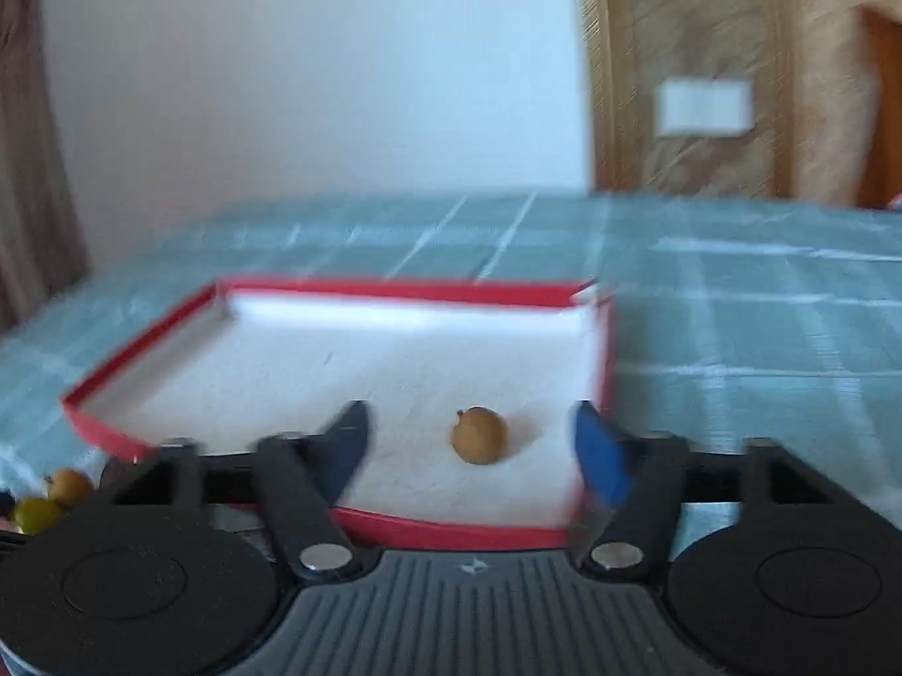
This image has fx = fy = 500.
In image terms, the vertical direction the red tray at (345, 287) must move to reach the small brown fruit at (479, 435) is down.
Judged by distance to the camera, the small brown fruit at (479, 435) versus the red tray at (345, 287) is closer.
